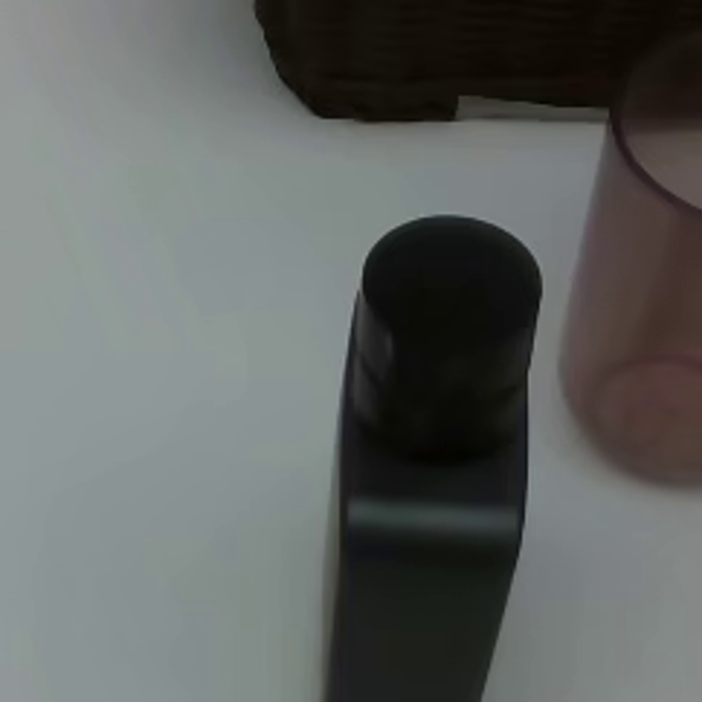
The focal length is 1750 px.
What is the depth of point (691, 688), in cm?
40.1
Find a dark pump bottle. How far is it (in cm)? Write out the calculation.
Position in the image: (436, 416)
Endpoints: (333, 491), (524, 507)
Apparent size = sqrt((524 - 333)**2 + (507 - 491)**2) = 192 px
Real size ~ 3.4 cm
Distance from the camera = focal length * real size / apparent size = 1750 * 3.4 / 192 = 31.0 cm
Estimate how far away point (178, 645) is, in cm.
40.6
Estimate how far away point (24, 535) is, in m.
0.424
